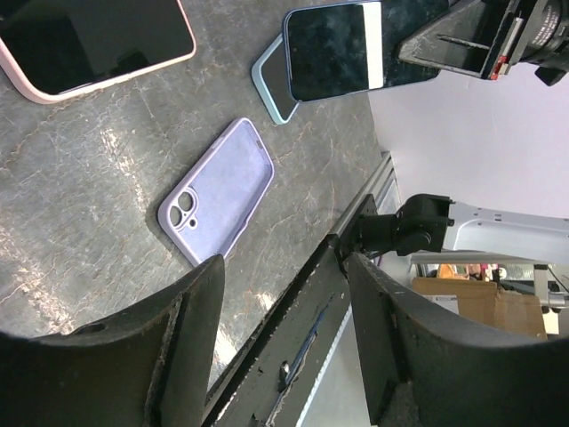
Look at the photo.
the phone at [332, 42] lateral position vs fingertips (cm):
right by 4
fingertips to the pink case at [28, 91] along approach axis (cm):
9
required lateral move for the lilac case at [204, 215]:
left
